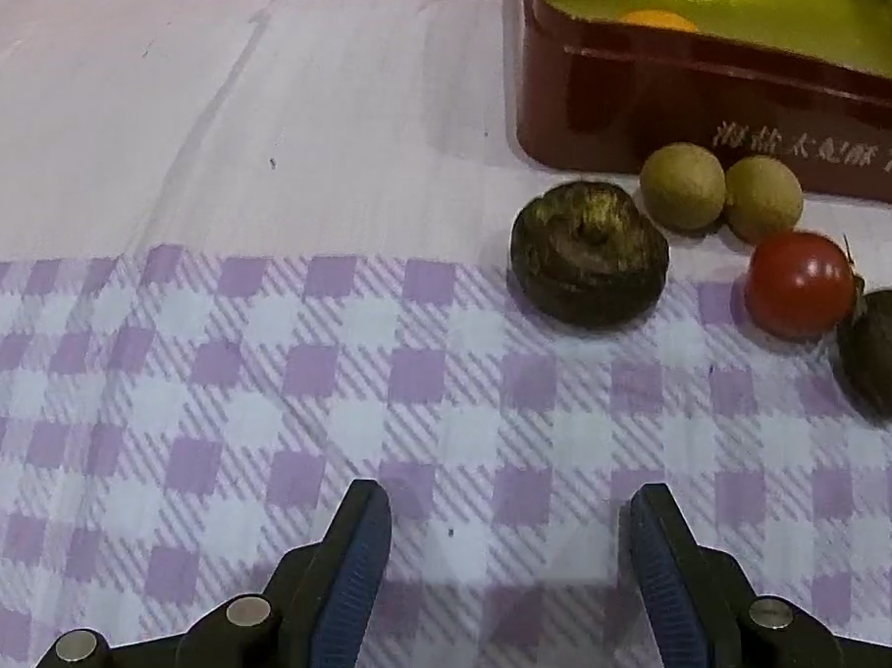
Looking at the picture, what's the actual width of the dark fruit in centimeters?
The real width of the dark fruit is roughly 3.4 cm.
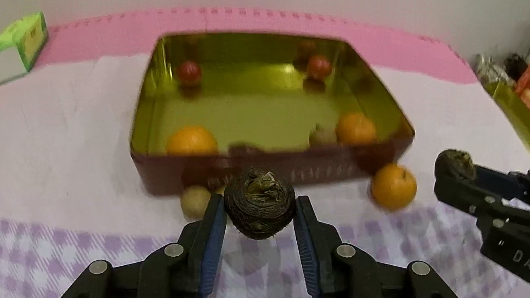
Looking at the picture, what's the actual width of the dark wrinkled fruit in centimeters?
The real width of the dark wrinkled fruit is roughly 3.0 cm.
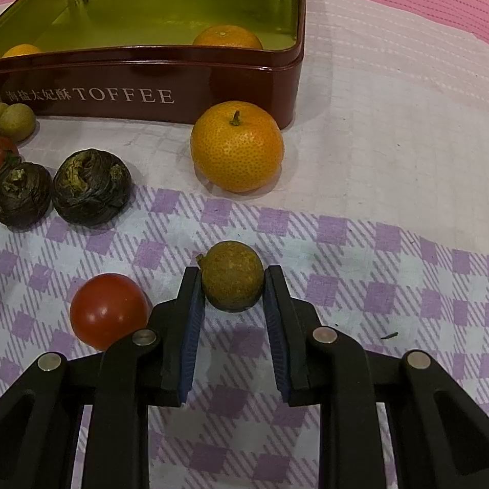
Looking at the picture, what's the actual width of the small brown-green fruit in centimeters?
The real width of the small brown-green fruit is roughly 2.3 cm.
